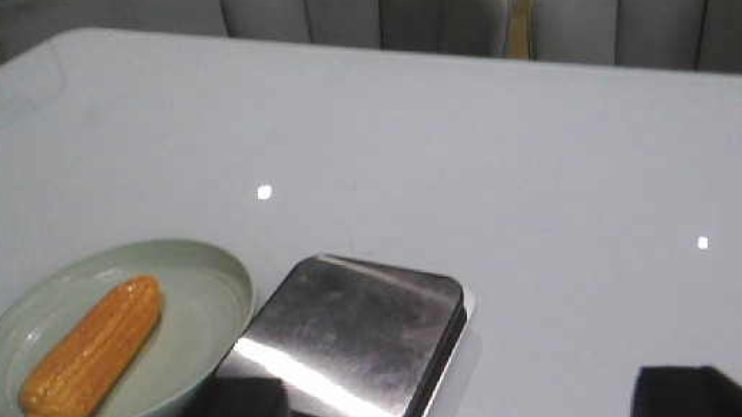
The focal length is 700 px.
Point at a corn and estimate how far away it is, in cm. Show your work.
Location: (70, 380)
Endpoints: (70, 333), (118, 377)
Span in the image = √((118 - 70)² + (377 - 333)²) = 65 px
Real span ≈ 4.4 cm
Depth = focal length × real span / span in the image = 700 × 4.4 / 65 = 47.4 cm
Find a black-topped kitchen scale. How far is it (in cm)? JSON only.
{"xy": [357, 337], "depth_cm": 47.4}
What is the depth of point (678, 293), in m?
0.54
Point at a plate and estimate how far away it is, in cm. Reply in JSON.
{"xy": [208, 290], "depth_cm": 57.2}
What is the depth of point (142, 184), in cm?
72.7
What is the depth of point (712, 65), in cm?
108.4
